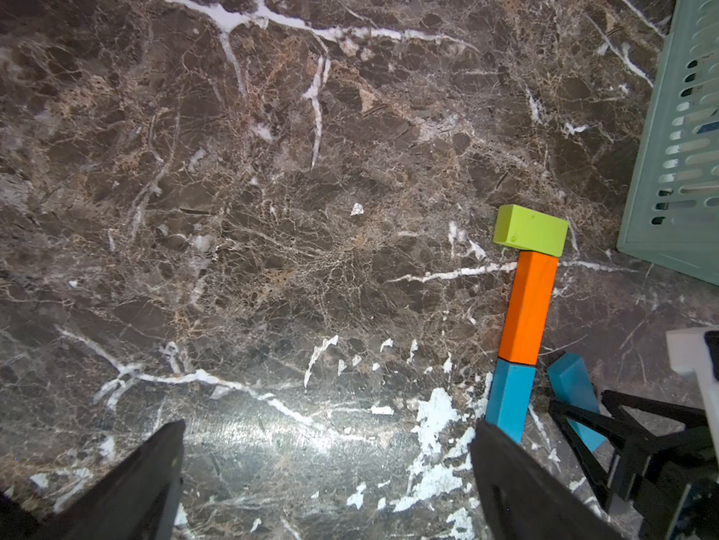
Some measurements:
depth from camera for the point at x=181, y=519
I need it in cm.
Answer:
20 centimetres.
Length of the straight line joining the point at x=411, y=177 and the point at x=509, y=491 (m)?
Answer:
0.20 metres.
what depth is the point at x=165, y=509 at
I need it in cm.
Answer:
8 centimetres.
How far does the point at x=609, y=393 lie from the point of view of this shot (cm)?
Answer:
32 centimetres.
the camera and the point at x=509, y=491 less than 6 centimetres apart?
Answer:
Nope.
